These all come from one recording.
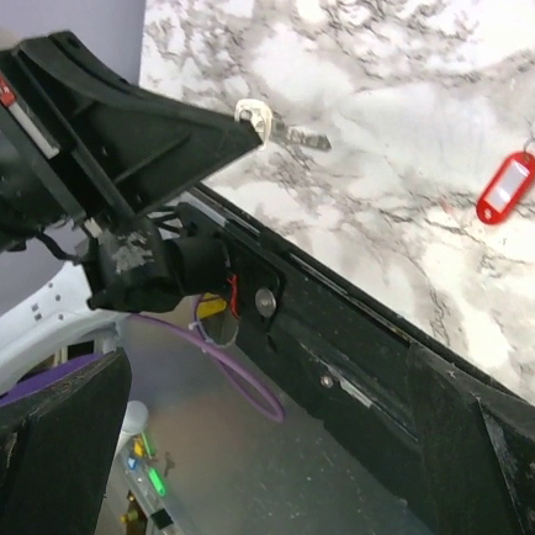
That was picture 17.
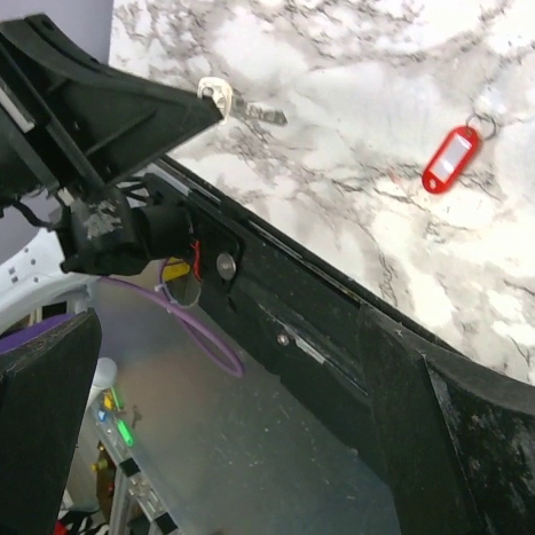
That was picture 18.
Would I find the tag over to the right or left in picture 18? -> right
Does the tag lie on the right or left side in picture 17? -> right
